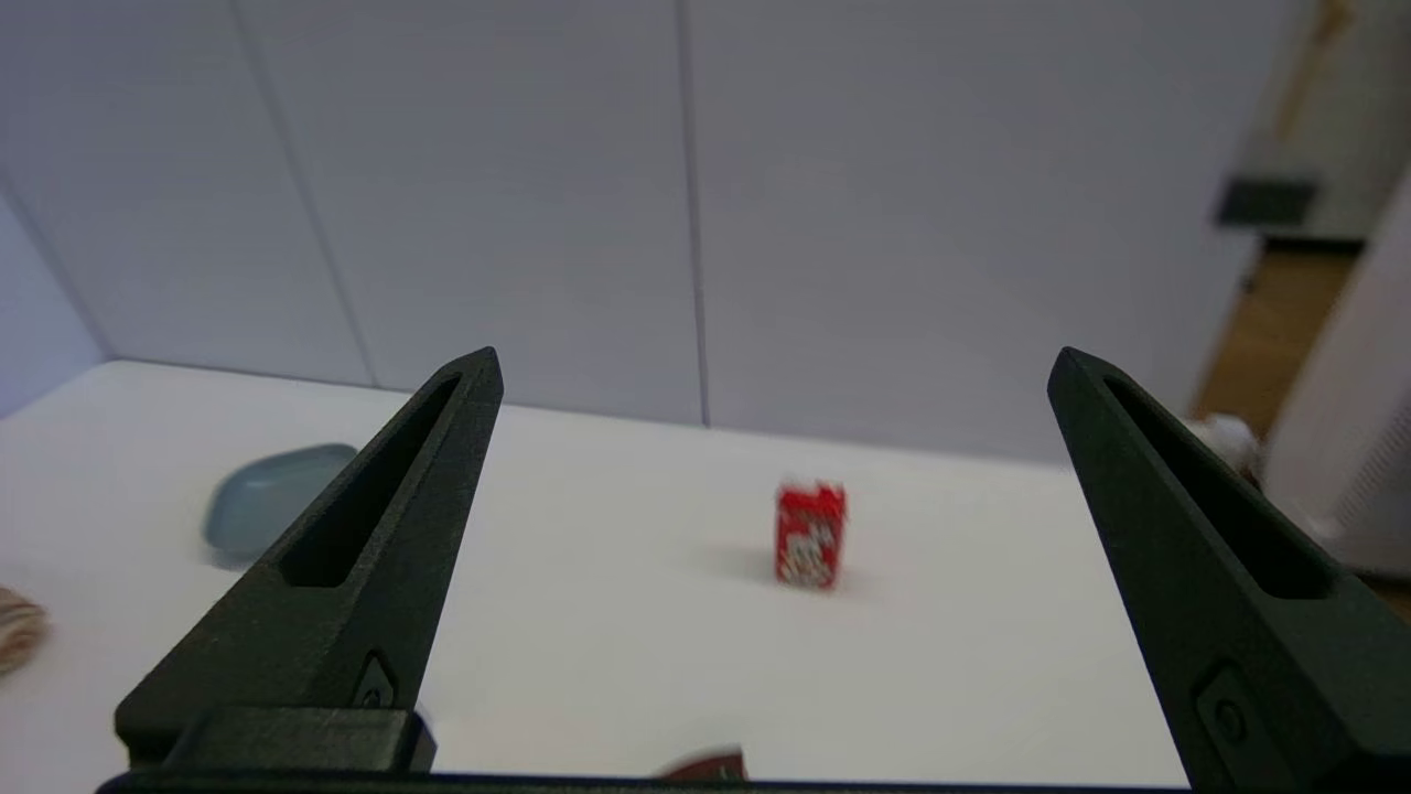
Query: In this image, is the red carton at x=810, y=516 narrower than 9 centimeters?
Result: Yes
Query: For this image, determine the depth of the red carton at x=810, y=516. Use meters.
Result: 0.548
